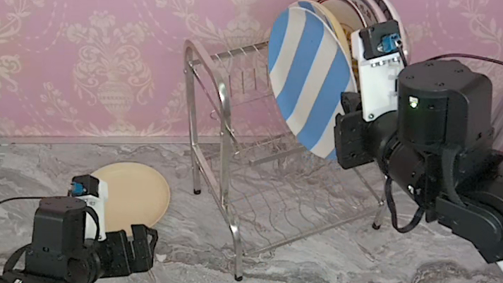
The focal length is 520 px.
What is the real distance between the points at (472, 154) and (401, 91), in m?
0.078
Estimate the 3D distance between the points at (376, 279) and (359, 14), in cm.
49.9
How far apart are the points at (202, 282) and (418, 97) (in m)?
0.659
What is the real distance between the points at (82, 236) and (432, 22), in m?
0.805
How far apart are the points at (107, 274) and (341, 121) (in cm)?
39.7
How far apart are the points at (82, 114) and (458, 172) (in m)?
0.949
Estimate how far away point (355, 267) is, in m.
1.020
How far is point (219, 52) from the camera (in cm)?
92.1
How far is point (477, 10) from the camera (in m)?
1.010
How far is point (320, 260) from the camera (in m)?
1.030
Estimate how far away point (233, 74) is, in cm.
112.4
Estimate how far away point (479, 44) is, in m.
1.070
